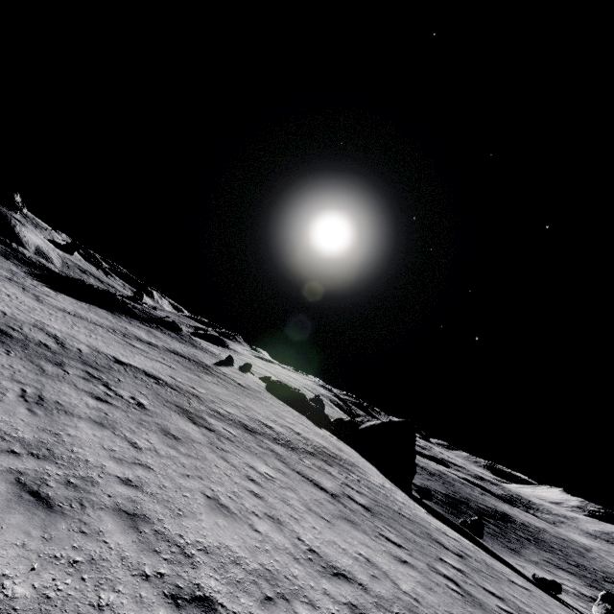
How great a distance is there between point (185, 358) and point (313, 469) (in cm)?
2056

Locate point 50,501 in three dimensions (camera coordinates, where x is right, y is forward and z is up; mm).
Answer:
(-4565, 5461, -3456)

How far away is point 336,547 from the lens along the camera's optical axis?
29.6 feet

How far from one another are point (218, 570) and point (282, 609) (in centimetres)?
138

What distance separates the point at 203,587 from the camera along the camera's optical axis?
209 inches

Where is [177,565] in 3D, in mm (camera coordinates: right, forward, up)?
(-2307, 5488, -4622)

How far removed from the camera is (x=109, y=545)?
518 centimetres

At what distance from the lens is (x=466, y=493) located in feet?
213

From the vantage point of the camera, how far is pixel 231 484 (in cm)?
965

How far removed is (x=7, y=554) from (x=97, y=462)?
3180mm

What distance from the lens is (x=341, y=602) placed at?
264 inches

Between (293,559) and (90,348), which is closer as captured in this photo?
(293,559)

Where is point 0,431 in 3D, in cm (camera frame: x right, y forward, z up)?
(-662, 663, -268)

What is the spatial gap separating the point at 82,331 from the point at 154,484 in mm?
17675

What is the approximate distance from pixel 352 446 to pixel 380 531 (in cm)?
2427

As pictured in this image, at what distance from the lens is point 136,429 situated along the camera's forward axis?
1010 centimetres

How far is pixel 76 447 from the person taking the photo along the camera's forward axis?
7.43 m

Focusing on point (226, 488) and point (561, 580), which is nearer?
point (226, 488)

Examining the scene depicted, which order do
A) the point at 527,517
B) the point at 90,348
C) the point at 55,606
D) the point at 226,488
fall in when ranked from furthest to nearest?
the point at 527,517, the point at 90,348, the point at 226,488, the point at 55,606

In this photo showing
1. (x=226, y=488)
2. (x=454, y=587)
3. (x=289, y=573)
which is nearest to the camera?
(x=289, y=573)

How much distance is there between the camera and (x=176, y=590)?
196 inches

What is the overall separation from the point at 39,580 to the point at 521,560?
6022 centimetres

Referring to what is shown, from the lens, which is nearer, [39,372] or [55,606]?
[55,606]
